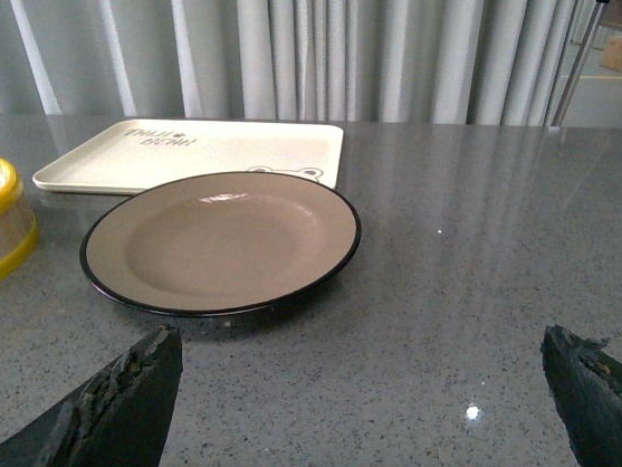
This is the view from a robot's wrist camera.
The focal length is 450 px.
Q: Between the spot at pixel (x=104, y=207) and the spot at pixel (x=421, y=390), which is at greater depth? Tell me briefly.
A: The spot at pixel (x=104, y=207), I'd say.
Q: closest to cam between the spot at pixel (x=182, y=9) and the spot at pixel (x=476, y=415)? Answer in a sentence.
A: I'd say the spot at pixel (x=476, y=415).
Q: Now determine: the spot at pixel (x=581, y=369) or the spot at pixel (x=40, y=2), which is farther from the camera? Answer in a sentence.
A: The spot at pixel (x=40, y=2) sits farther back.
Q: depth of the spot at pixel (x=287, y=38)
A rough figure will do. Answer in a sentence.
A: The camera is 736 mm from the spot at pixel (x=287, y=38).
